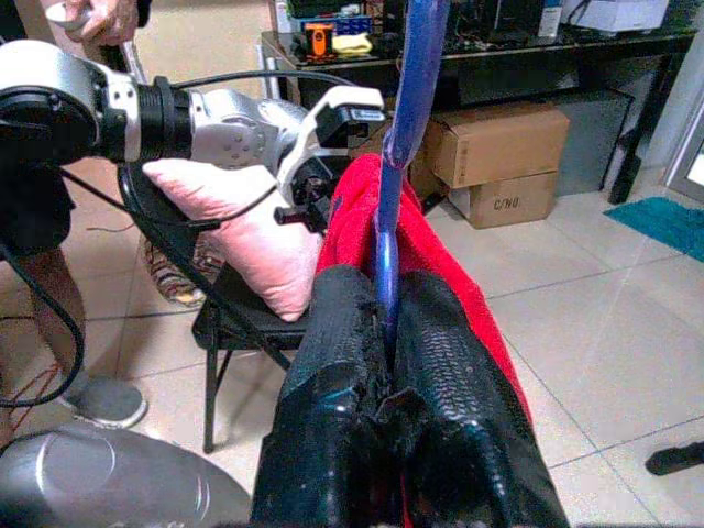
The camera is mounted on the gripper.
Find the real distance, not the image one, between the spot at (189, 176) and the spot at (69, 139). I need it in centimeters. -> About 45.5 cm.
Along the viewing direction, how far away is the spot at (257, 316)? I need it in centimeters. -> About 85.7 cm.
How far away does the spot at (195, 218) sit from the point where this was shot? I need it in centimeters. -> About 76.7 cm.
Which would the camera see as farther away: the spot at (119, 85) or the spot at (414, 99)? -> The spot at (119, 85).
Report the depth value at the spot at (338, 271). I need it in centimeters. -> About 9.0 cm.
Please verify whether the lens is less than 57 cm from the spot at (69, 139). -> Yes.
